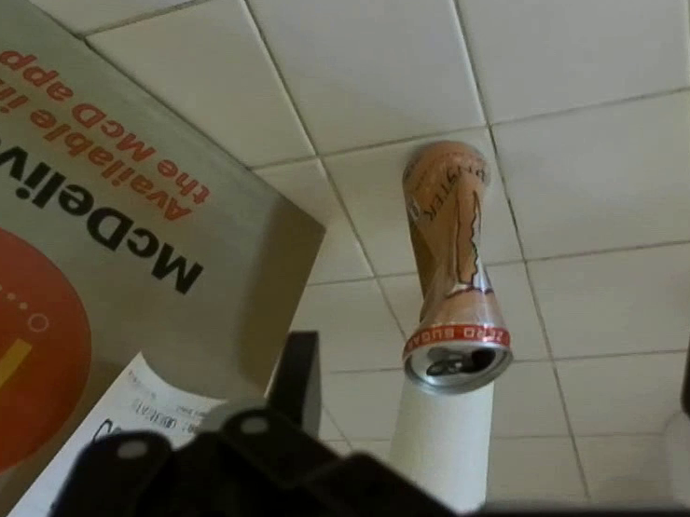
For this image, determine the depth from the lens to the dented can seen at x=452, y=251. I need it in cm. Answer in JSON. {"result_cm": 34.8}
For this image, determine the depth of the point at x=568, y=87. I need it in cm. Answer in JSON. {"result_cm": 37.7}
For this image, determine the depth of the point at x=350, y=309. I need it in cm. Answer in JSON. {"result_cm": 54.9}
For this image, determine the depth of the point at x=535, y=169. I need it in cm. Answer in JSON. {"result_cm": 41.9}
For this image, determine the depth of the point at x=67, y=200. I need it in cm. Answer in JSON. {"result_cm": 37.1}
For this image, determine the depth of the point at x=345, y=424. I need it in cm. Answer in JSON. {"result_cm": 67.4}
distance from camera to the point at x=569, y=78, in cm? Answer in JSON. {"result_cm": 37.3}
